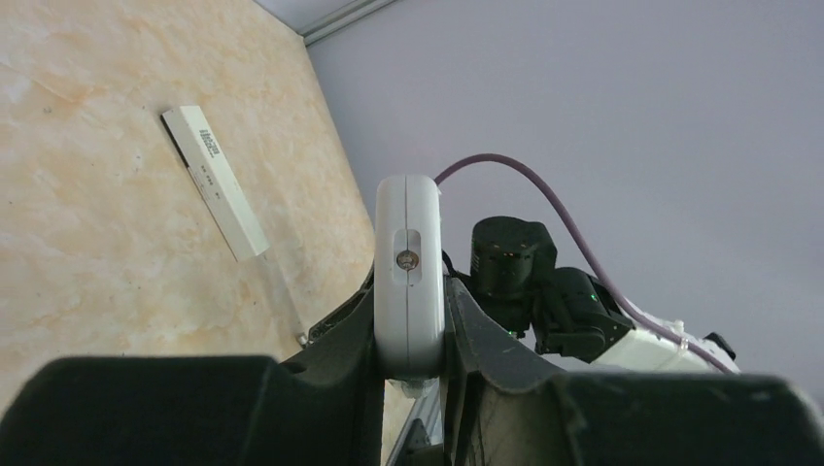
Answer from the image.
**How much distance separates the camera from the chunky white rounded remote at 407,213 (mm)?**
Approximately 108 mm.

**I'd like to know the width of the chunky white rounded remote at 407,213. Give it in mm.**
Approximately 17 mm.

